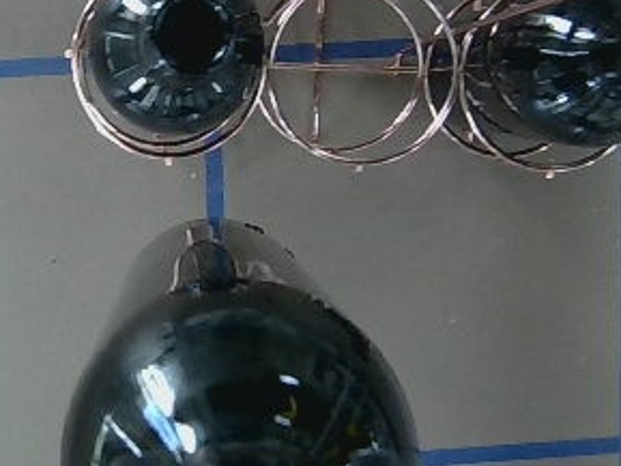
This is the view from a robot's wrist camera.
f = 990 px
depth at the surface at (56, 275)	0.550m
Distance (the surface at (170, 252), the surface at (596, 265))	0.352m
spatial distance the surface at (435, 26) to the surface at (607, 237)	0.158m
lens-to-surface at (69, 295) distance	0.553m
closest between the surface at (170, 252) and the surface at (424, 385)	the surface at (170, 252)
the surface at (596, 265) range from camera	0.600m
